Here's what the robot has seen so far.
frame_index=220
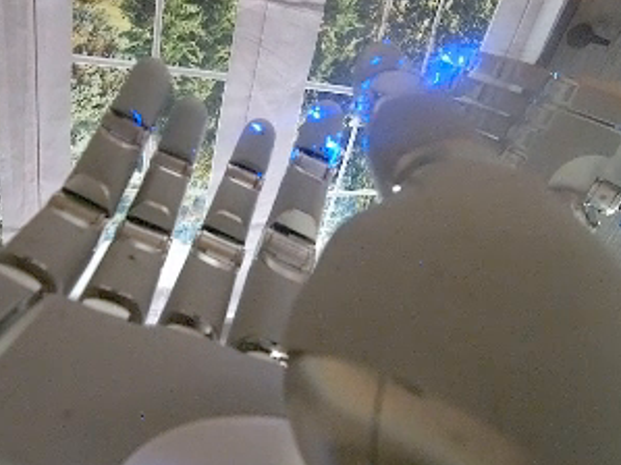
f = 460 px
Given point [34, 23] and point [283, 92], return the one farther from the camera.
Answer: I'd go with point [283, 92].
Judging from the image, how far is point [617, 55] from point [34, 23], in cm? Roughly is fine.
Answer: Roughly 180 cm in a straight line.
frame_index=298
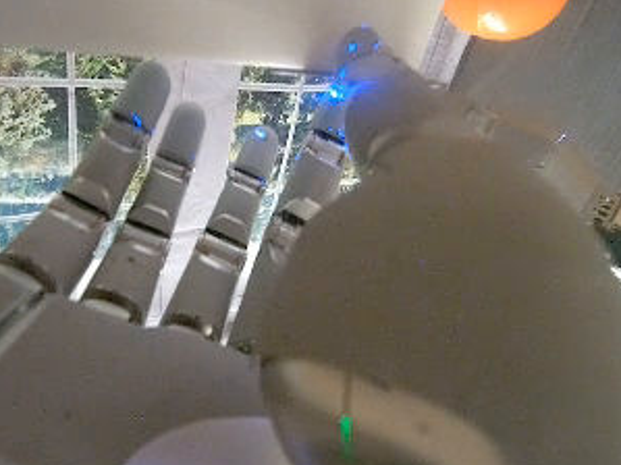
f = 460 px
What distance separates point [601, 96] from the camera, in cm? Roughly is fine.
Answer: 164 cm.
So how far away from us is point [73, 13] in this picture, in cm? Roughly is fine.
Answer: About 10 cm from the camera.
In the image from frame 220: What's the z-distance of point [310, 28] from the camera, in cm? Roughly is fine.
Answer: Point [310, 28] sits about 75 cm away.
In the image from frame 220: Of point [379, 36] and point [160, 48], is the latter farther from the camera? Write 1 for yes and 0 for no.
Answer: 0
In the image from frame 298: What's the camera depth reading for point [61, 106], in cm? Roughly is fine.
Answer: About 60 cm.
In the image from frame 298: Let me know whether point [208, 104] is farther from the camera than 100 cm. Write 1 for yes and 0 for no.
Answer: 0
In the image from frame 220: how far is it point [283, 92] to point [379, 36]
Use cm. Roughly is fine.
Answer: About 19 cm, straight-line.
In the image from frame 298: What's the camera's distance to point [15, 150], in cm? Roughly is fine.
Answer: Depth: 60 cm.
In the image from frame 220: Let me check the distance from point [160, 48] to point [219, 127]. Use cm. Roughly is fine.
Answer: ~15 cm
